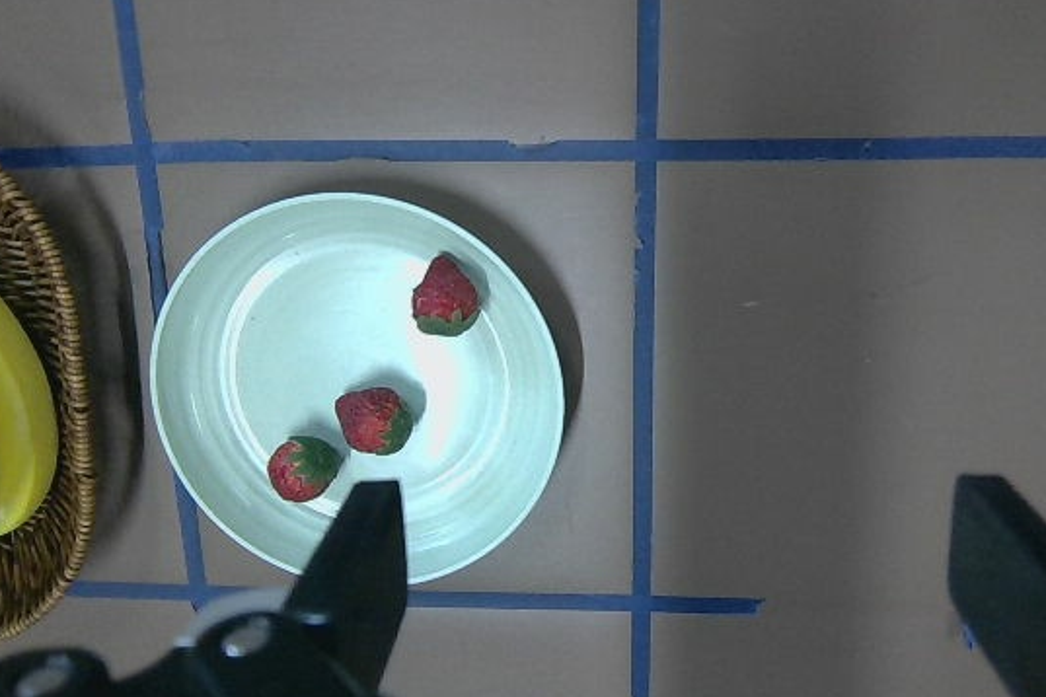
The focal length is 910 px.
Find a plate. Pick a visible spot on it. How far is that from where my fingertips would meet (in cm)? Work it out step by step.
Where the fingertips would meet: at (674, 502), depth ~ 15.9 cm
Plate: at (285, 318), depth ~ 43.6 cm
Forward = object depth - fingertip depth = 43.6 - 15.9 = 27.7 cm
Right of the fingertips ~ -16.6 cm
Down from the fingertips ~ -2.1 cm
Straight-line distance = sqrt(forward**2 + right**2 + down**2) = sqrt(27.7**2 + (-16.6)**2 + (-2.1)**2) = 32.4 cm
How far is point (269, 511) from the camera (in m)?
0.454
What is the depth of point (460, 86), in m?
0.412
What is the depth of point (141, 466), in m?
0.470
